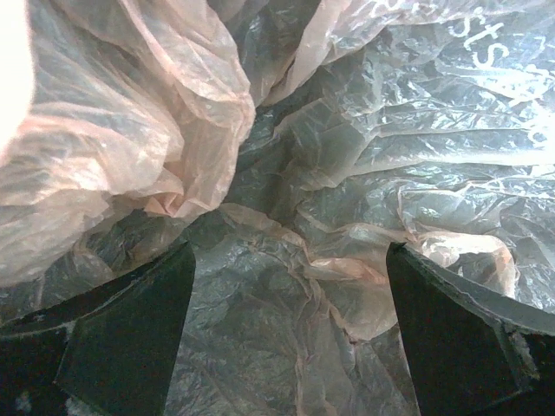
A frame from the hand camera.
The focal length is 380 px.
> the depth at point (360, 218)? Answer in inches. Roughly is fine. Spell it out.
Six inches.
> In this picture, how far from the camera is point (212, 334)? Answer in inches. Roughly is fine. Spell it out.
Six inches.
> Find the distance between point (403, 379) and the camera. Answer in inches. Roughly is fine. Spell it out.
Six inches.
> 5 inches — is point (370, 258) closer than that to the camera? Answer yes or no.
No.
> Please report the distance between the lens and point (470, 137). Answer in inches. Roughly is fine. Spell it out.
Six inches.
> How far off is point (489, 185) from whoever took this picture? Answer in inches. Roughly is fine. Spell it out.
Six inches.
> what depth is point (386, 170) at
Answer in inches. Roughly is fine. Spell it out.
Six inches.
